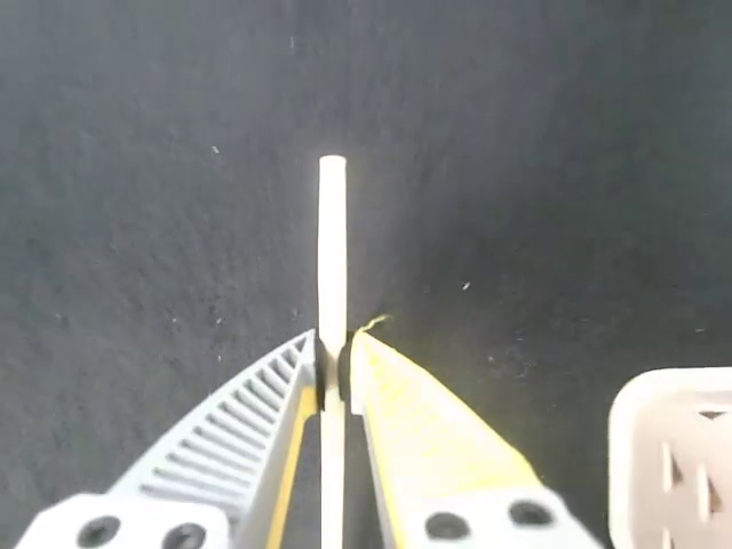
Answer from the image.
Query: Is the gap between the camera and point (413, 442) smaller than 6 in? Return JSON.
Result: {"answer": true}
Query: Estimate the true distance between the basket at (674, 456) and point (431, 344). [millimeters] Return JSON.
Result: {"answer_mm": 86}
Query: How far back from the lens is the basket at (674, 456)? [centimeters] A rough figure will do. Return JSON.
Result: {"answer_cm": 17}
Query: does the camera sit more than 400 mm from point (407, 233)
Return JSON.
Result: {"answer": false}
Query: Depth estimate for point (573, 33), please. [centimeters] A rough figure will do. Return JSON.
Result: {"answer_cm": 17}
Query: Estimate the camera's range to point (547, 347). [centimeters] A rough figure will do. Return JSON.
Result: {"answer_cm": 18}
